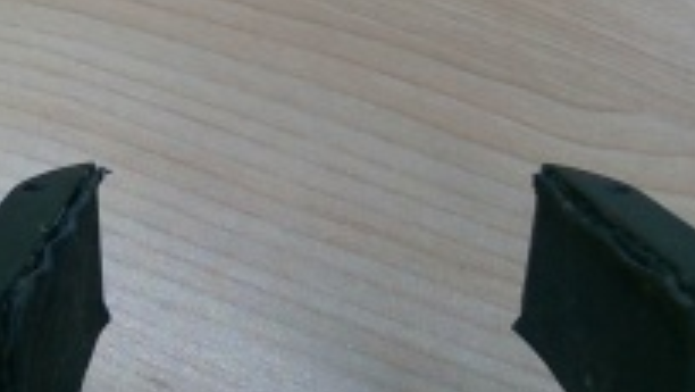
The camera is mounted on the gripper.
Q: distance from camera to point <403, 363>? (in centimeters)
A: 14 cm
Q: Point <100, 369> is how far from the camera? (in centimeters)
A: 14 cm
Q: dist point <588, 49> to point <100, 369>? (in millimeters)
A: 133 mm
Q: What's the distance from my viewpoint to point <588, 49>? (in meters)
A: 0.18 m
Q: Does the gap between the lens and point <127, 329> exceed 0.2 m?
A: nope
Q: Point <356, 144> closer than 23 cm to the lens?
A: yep
